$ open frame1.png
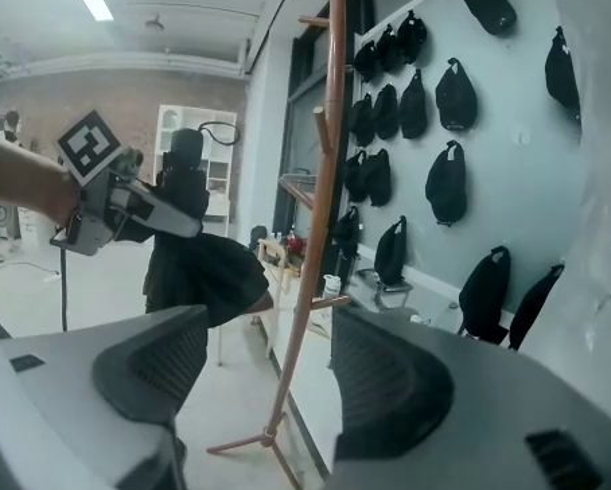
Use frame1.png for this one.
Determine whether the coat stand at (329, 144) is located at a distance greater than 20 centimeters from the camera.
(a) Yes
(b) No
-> a
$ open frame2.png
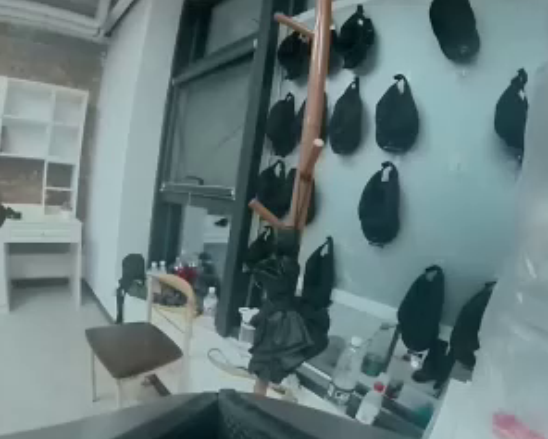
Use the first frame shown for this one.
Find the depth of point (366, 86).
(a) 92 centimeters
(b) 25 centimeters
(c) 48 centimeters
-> a
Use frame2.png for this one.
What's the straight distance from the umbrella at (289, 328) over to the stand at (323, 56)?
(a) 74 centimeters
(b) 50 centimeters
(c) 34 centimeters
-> b
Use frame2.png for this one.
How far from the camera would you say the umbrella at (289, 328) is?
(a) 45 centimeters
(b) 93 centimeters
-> a
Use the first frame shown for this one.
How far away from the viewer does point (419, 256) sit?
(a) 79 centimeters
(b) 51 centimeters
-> a
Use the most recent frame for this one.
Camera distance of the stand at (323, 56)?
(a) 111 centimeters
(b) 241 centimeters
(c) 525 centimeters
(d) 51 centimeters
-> d
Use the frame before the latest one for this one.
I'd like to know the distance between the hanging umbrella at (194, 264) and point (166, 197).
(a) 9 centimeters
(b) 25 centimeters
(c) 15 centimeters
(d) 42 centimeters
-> a
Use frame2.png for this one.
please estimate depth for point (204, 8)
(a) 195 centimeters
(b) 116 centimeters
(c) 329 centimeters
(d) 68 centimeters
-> a
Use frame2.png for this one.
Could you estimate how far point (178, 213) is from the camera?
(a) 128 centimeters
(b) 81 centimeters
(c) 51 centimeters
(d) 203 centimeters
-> d
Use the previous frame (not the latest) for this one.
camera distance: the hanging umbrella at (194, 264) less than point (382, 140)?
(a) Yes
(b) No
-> a
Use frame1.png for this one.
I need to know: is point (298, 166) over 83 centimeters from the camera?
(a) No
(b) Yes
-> b
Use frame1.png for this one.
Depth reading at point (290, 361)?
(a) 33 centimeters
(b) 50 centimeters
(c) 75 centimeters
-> b
